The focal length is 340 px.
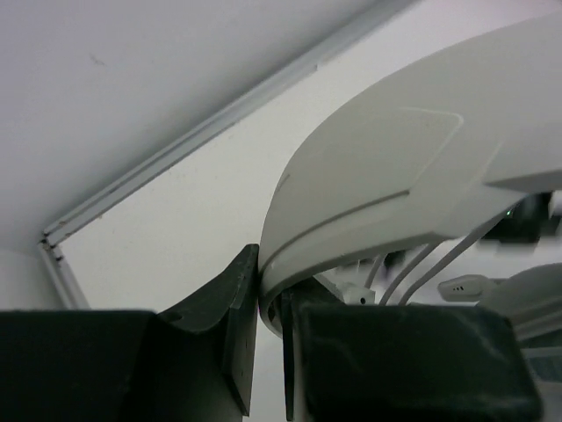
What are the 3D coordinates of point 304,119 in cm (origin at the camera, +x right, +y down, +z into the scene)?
(4.0, -18.7, 66.6)

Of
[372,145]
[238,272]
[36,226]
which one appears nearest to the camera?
[372,145]

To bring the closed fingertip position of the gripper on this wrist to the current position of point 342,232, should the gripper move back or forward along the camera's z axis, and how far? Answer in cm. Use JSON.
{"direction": "back", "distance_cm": 6.5}

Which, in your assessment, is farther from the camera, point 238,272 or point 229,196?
point 229,196

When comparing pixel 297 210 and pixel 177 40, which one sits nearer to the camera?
pixel 297 210

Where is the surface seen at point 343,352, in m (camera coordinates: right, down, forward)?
(0.006, 0.013, 0.032)

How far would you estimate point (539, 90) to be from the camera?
0.214ft

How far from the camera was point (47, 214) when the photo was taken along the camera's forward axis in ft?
2.166

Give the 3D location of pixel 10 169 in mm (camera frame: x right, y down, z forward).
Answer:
(-436, -74, 543)

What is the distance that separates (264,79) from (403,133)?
0.699 m

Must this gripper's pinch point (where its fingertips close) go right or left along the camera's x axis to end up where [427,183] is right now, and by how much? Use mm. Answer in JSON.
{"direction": "right", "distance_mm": 36}

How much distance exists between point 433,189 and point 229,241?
552 mm

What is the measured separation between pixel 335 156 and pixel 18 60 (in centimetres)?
52.3

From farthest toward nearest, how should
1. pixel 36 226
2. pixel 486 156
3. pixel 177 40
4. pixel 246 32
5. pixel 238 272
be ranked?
pixel 36 226
pixel 246 32
pixel 177 40
pixel 238 272
pixel 486 156

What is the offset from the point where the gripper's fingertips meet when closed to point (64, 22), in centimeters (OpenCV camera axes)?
(-27.3, -26.2, 28.3)

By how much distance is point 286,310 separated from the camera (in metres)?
0.080

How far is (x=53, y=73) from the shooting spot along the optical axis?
471 millimetres

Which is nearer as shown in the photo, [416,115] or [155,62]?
[416,115]

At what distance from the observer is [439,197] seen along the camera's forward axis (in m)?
0.070

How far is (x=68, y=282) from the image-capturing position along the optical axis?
2.025 ft

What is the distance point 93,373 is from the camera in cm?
3.1

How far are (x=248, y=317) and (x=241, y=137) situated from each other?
0.593 meters

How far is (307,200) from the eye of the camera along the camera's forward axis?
96 millimetres

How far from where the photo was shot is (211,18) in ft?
1.800

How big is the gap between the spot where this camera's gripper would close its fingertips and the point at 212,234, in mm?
479

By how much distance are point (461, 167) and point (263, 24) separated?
650mm
